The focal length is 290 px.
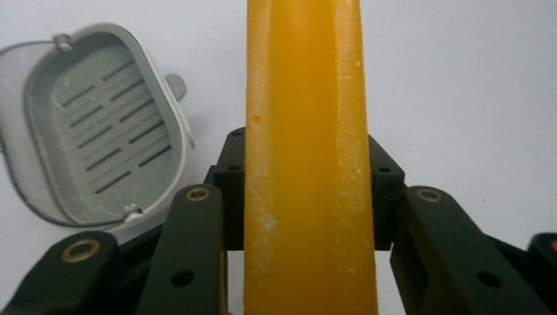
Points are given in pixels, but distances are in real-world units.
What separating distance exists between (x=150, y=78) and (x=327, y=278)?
0.492 ft

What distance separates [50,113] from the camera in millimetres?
183

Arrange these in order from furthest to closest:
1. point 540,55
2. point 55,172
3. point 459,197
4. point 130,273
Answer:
1. point 540,55
2. point 459,197
3. point 55,172
4. point 130,273

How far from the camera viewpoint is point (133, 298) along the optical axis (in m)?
0.064

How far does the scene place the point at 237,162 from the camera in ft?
0.293

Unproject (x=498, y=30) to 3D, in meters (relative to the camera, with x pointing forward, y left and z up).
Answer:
(0.253, -0.197, 0.114)

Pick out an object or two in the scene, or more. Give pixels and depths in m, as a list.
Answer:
- yellow soap bar [306,158]: 0.073 m
- grey soap dish [99,124]: 0.178 m

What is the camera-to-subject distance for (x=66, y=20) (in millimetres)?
237

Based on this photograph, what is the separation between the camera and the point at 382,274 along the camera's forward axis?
190 millimetres

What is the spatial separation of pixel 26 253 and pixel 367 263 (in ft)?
0.718

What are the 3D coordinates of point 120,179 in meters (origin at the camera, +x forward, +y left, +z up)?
(0.169, 0.094, -0.013)

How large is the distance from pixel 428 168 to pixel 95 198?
0.227 meters

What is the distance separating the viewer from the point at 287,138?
0.074 m

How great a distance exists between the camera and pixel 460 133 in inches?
8.81

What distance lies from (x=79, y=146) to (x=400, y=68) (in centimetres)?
24.4

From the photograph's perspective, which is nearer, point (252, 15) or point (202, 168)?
point (252, 15)

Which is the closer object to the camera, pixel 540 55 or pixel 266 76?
pixel 266 76

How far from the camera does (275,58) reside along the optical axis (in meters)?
0.077
